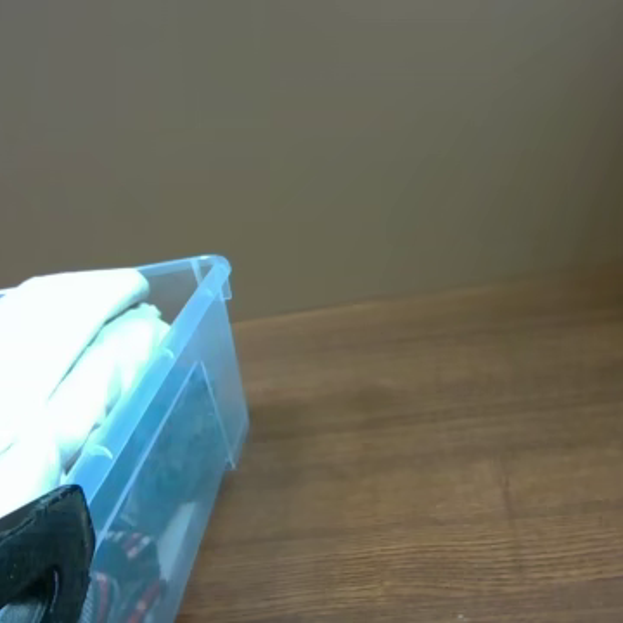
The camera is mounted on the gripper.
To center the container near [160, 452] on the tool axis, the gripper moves 113 mm left and 118 mm down.
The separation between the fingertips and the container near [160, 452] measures 230 mm.
